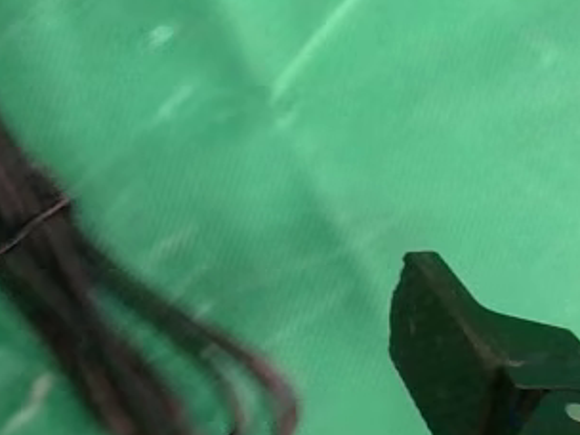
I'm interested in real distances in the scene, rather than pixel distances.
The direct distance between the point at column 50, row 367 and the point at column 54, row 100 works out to 4.5 cm.
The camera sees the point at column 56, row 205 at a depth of 13.0 cm.
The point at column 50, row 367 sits 13.6 cm from the camera.
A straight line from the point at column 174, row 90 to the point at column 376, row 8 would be 3.8 cm long.
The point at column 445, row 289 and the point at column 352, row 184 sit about 2.5 cm from each other.
